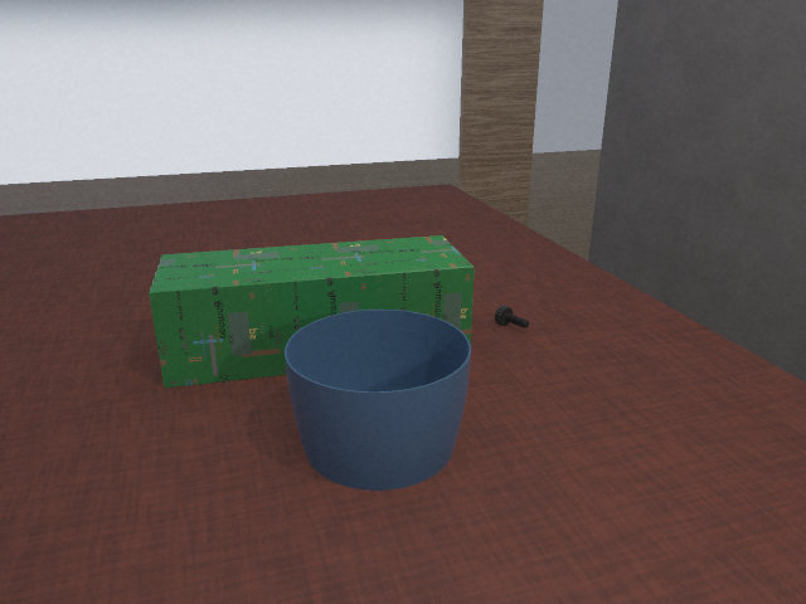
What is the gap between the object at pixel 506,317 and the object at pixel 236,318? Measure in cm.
4
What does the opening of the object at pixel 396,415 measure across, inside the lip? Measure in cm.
12
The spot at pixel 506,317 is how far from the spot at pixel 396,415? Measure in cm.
27
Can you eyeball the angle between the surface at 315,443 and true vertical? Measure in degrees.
9
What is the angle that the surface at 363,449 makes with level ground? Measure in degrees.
83
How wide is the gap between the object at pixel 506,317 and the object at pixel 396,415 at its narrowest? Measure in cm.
16
